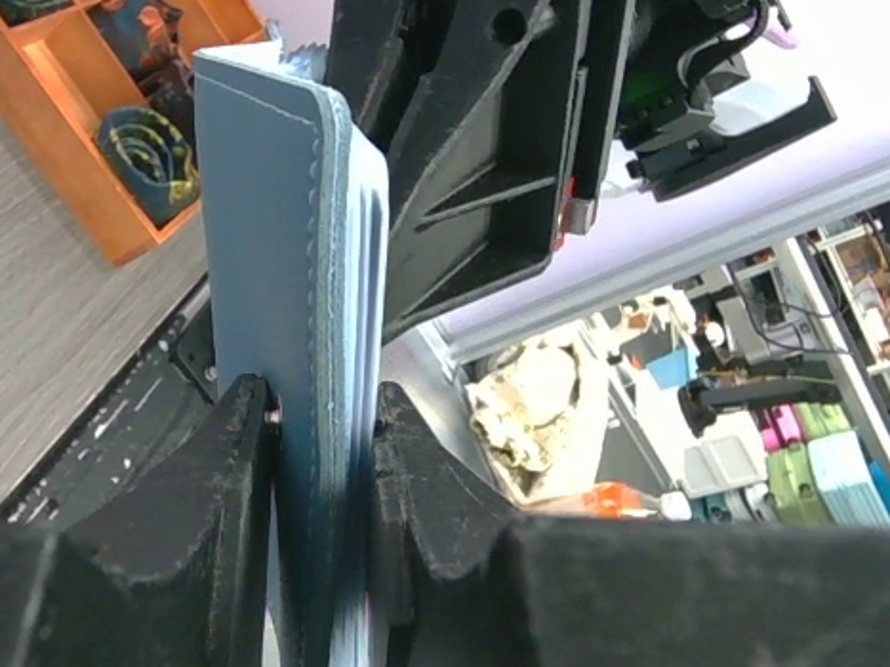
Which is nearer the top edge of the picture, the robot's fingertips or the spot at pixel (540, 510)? The robot's fingertips are nearer the top of the picture than the spot at pixel (540, 510).
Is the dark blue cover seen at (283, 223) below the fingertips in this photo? No.
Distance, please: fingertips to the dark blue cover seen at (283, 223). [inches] I'd put it at 1.7 inches.
